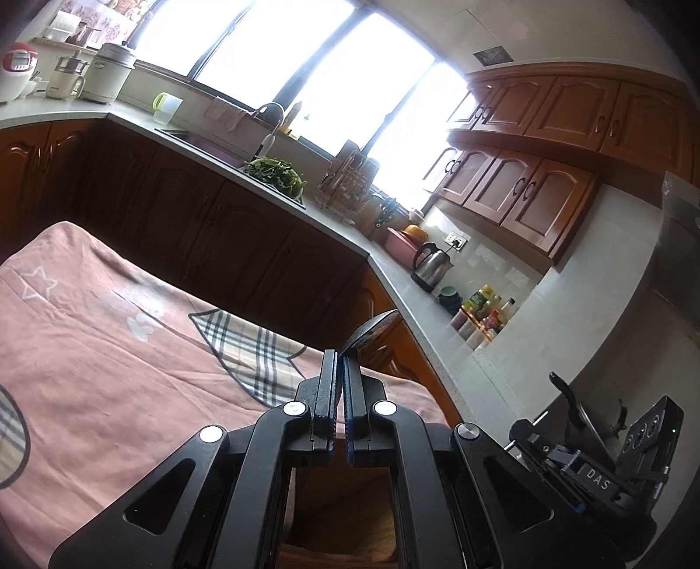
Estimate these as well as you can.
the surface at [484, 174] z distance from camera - 1.14 m.
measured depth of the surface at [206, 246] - 1.08 m.
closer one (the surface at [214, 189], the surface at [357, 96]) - The surface at [214, 189].
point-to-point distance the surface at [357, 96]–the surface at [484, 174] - 1.01 m.
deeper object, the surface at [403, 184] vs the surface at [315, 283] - The surface at [403, 184].
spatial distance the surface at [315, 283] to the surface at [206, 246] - 0.53 m.
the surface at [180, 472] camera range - 0.05 m.
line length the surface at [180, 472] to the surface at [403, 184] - 2.04 m.
